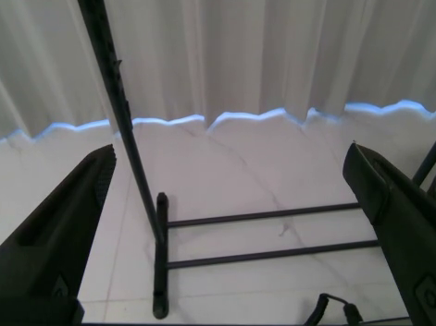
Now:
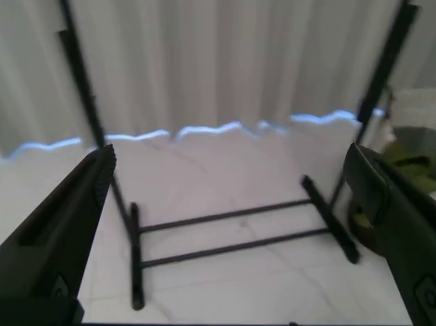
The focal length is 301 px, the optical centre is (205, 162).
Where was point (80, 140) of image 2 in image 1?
[108, 123]
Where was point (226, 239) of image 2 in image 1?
[266, 243]
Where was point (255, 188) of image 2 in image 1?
[302, 186]
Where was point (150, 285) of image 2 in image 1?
[176, 291]
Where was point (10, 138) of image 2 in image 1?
[39, 117]
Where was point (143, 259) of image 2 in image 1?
[170, 259]
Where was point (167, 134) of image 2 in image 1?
[203, 119]
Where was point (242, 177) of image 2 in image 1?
[287, 172]
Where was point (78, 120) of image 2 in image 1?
[108, 100]
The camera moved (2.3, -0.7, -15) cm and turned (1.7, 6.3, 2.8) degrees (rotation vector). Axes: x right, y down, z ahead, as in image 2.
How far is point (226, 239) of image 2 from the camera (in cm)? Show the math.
Same point in image 1: (266, 243)
Lens distortion: small
Without the rotation = (266, 243) rotated by (-1.7, -6.3, -2.8) degrees = (237, 249)
Disparity in x = 237 - 226 = 11 px
Pixels from centre = 237 - 205 = 32 px
Depth = (focal length * move right - pixels from centre * move ahead) / disparity = (301 * 2.3 - 32 * (-15)) / 11 = (692.3 - (-480)) / 11 = 1172.3 / 11 = 106.6 cm
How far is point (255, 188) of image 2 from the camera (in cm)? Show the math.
Same point in image 1: (302, 186)
Lens distortion: small
Without the rotation = (302, 186) rotated by (-1.7, -6.3, -2.8) degrees = (268, 190)
Disparity in x = 268 - 255 = 13 px
Pixels from centre = 268 - 205 = 63 px
Depth = (focal length * move right - pixels from centre * move ahead) / disparity = (301 * 2.3 - 63 * (-15)) / 13 = (692.3 - (-945)) / 13 = 1637.3 / 13 = 125.9 cm
